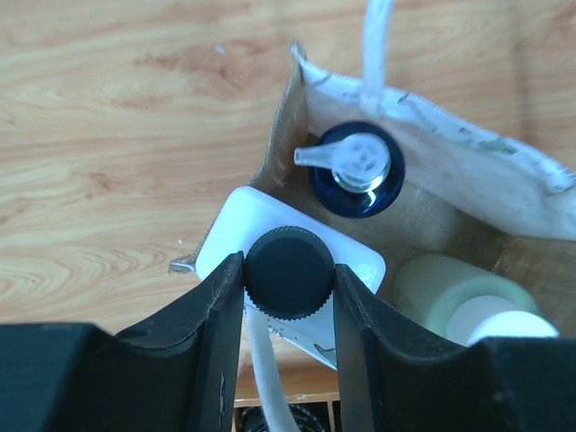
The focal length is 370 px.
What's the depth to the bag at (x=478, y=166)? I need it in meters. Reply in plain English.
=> The camera is 0.233 m from the bag at (x=478, y=166).
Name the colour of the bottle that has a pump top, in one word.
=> Blue
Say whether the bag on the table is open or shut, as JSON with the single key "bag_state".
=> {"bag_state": "open"}
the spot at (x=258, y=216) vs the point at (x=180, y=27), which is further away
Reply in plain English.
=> I'd go with the point at (x=180, y=27).
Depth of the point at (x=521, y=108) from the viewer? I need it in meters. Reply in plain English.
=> Roughly 0.323 m from the viewpoint.
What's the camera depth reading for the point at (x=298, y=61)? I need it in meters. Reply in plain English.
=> About 0.190 m from the camera.
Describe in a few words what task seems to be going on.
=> Putting items into or taking them out of a bag
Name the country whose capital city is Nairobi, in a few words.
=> Kenya
